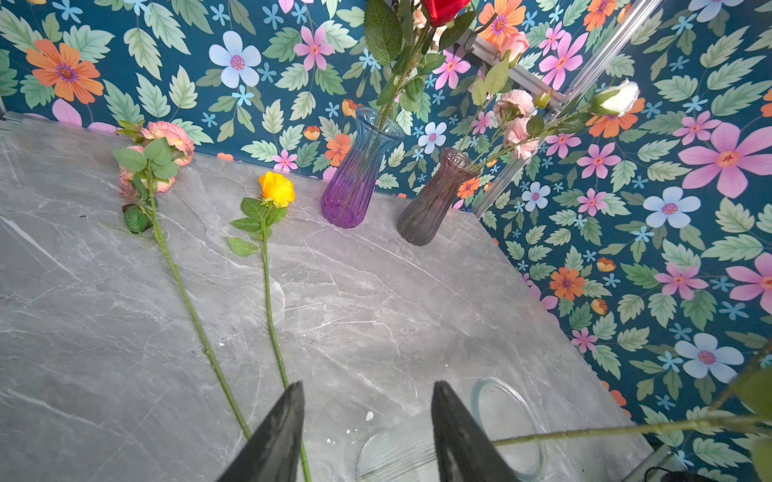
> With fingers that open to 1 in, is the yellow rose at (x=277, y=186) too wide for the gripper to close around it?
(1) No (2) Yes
2
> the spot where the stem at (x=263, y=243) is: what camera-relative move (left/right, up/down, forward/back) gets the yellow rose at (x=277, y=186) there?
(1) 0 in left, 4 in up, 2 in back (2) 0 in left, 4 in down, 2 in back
2
